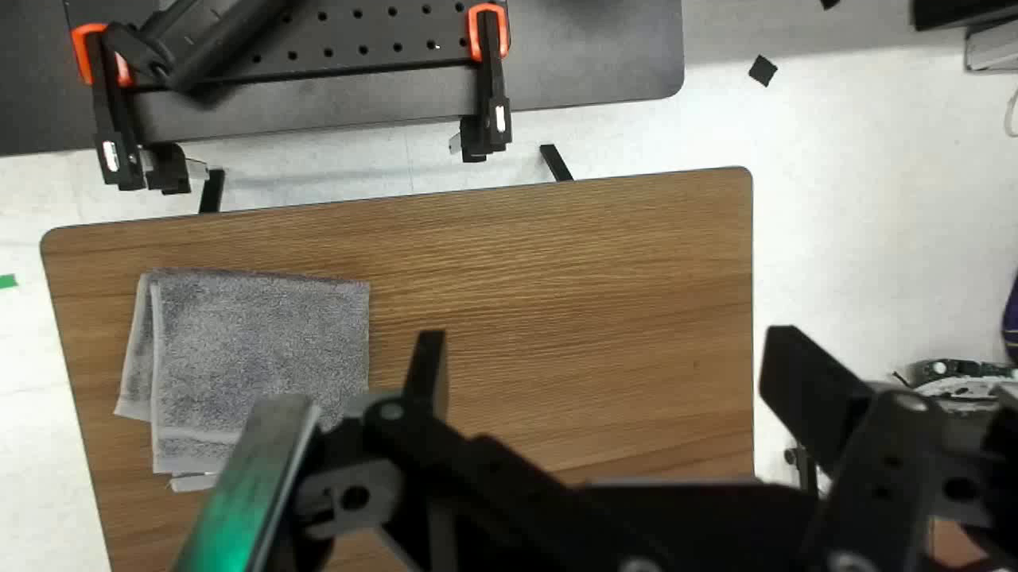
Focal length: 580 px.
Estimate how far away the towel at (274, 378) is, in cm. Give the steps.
Real size ≈ 19.0 cm
Opposite edges: (124, 367), (367, 385)
Size in pixels = √((367 − 124)² + (385 − 367)²) = 244 px
Distance = focal length × real size ÷ size in pixels = 580 × 19.0 ÷ 244 = 45.2 cm
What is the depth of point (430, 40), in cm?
42.9
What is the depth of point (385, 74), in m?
0.44
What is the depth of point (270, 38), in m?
0.41
